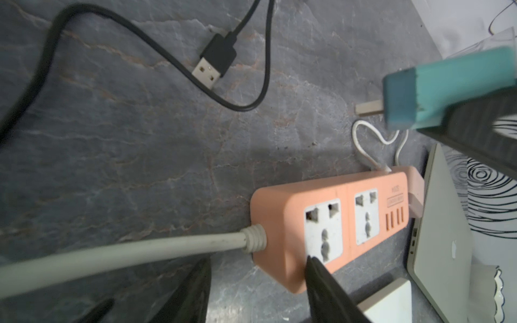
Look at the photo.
1. Looking at this photo, what's the depth of the peach power strip, in centimetres?
9.9
2. How far does the arm still need to advance before the fingertips are even with the teal charger block, in centimetres?
3.9
3. Need the left-right offset of the teal charger block wrt the fingertips. (Unit: centimetres) Positive means right.
8.8
4. Which way must you shift to be aligned with the peach power strip: left or right?
right
